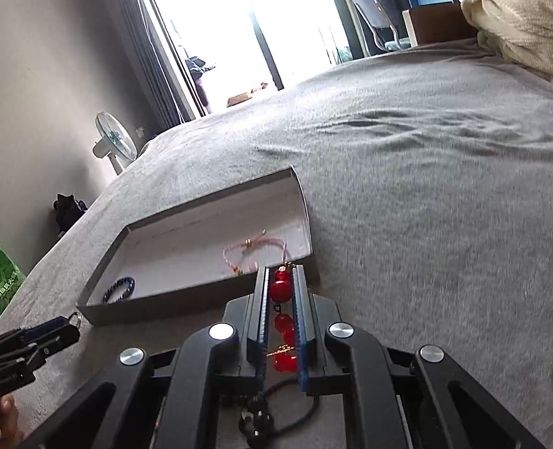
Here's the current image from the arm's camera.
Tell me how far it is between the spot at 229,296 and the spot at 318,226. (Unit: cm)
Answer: That's roughly 12.9cm.
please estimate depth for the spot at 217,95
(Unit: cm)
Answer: I'd say 296.4cm.
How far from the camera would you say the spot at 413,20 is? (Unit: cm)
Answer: It's about 83.3cm away.
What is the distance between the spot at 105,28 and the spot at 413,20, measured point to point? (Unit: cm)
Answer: Roughly 258.5cm.
